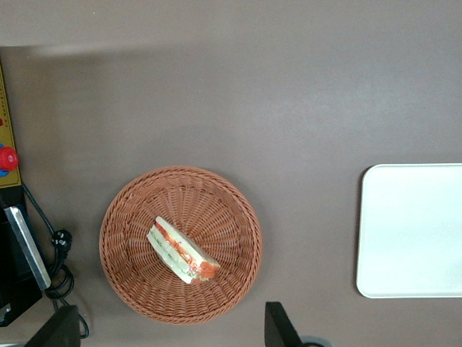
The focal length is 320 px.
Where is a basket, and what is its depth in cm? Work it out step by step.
Location: (125, 256)
Opposite edges: (108, 281), (252, 209)
Apparent size = sqrt((252 - 108)**2 + (281 - 209)**2) = 161 px
Real size ~ 29.1 cm
Depth = focal length * real size / apparent size = 320 * 29.1 / 161 = 57.8 cm
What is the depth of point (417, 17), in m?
0.563
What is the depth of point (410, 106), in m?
0.585
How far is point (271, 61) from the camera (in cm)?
57.7
